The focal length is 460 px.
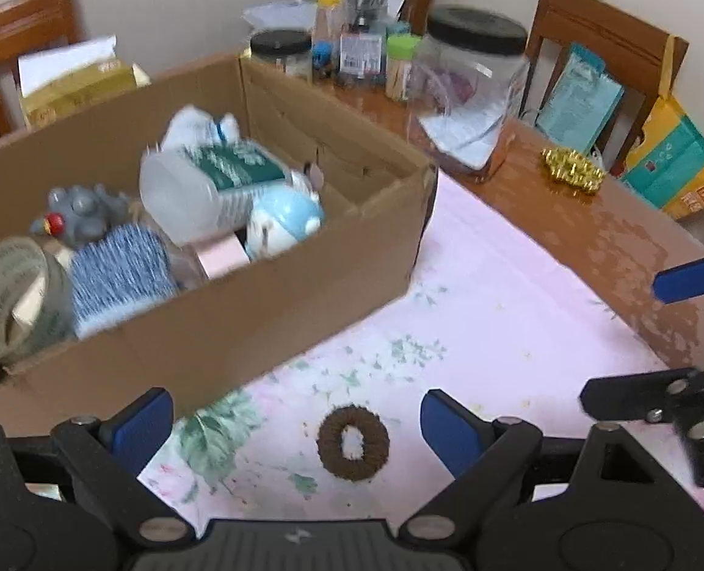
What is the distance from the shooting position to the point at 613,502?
2.43 inches

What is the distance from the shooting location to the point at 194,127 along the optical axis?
0.323 metres

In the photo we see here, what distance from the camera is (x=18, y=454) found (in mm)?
68

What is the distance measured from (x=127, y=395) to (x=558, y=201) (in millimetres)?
396

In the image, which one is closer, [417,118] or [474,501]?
[474,501]

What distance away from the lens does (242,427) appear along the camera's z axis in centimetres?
24.0

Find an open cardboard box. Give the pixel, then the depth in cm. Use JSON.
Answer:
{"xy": [240, 317], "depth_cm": 20.3}

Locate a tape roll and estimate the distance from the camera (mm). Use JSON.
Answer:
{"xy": [9, 304], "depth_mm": 257}

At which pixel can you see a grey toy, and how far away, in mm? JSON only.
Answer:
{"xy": [82, 210], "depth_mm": 265}

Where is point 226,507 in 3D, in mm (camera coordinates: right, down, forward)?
(-63, 116, 209)

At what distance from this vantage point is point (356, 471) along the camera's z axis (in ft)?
0.738

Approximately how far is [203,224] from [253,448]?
0.131m

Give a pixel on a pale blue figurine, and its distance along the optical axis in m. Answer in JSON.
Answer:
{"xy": [280, 225], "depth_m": 0.251}

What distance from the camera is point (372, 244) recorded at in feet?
0.771

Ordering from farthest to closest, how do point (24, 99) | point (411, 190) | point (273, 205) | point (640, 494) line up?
point (24, 99) → point (273, 205) → point (411, 190) → point (640, 494)

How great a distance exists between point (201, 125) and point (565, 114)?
29.85 inches

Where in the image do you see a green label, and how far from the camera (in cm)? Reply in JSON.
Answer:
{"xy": [246, 164], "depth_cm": 27.6}

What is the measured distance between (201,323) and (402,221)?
0.119m

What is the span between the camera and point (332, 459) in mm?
227

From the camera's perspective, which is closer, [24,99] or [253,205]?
[253,205]

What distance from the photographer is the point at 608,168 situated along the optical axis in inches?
35.18

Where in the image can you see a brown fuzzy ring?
[353, 443]

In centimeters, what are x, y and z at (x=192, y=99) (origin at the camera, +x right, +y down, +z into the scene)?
(-12.6, -15.3, 33.1)
